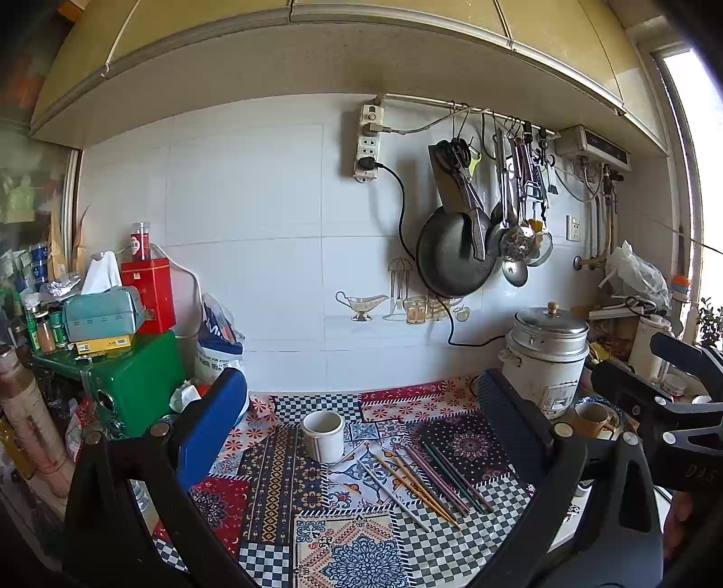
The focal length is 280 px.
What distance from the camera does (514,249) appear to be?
0.633m

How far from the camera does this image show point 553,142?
650 millimetres

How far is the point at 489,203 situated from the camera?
672mm

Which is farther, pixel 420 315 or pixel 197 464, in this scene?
pixel 420 315

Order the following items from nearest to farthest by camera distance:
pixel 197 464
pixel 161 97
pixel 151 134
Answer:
pixel 197 464 < pixel 161 97 < pixel 151 134

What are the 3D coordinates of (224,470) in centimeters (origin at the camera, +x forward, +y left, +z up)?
(45.1, 29.4, -38.2)

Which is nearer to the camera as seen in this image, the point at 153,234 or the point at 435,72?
the point at 435,72

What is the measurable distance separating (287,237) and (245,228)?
10.8cm

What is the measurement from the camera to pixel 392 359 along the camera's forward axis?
73.9cm

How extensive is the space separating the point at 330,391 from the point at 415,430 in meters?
0.256

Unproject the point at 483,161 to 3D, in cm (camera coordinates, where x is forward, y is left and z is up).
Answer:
(64.7, -33.1, 35.5)

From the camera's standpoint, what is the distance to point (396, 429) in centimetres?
63.8

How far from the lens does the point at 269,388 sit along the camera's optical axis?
2.357 feet

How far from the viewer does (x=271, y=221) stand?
62.5cm

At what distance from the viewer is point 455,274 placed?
0.625m

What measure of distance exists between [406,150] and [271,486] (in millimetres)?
815

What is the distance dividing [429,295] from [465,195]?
0.895 ft

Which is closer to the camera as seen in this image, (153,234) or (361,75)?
(361,75)

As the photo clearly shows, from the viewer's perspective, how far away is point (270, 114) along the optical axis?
564mm

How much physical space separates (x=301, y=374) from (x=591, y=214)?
111.9 centimetres

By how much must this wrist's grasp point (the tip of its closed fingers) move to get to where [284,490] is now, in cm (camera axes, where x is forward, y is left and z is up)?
(29.6, 15.2, -35.2)

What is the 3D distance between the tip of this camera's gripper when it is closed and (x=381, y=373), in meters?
0.644

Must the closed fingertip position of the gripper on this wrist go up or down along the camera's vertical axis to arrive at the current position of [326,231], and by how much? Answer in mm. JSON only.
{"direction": "up", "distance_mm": 179}

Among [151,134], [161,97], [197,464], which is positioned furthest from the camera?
[151,134]

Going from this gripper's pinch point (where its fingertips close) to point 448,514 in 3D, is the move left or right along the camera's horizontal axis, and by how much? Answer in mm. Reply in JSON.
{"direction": "right", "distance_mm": 155}

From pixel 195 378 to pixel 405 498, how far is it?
56.4 centimetres

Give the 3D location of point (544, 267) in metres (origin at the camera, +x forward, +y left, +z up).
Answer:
(0.742, -0.577, 0.076)
